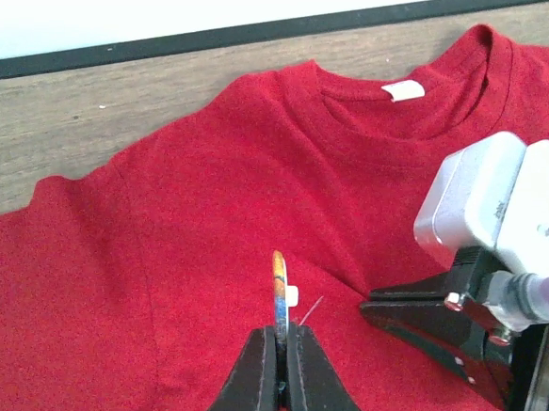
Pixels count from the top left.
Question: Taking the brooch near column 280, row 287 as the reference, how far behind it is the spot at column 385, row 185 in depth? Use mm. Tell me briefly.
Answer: Approximately 160 millimeters.

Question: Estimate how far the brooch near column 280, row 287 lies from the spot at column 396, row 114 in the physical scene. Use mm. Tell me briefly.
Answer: Around 222 millimeters, point to point.

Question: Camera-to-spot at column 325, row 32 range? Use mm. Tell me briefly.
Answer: Somewhere near 316 millimeters.

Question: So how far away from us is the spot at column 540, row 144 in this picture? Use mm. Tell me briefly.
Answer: The depth is 108 millimeters.

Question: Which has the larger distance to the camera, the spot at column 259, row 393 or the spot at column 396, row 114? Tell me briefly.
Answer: The spot at column 396, row 114 lies farther out.

